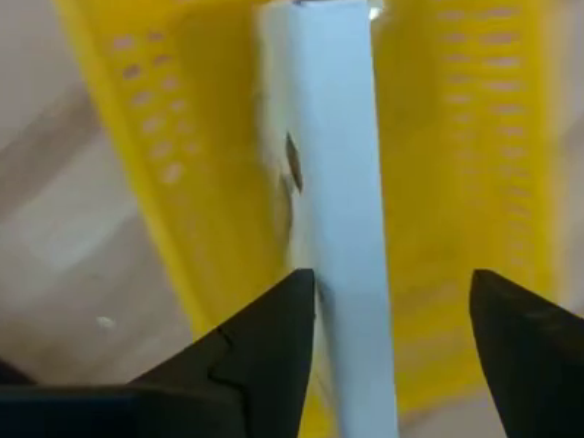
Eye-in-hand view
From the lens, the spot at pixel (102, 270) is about 20 cm away.
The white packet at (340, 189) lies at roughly 9 cm from the camera.
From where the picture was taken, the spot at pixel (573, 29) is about 19 cm away.
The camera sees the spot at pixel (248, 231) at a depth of 16 cm.
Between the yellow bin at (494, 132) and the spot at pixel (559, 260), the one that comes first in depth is the yellow bin at (494, 132).
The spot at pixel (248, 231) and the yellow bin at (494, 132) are 9 cm apart.
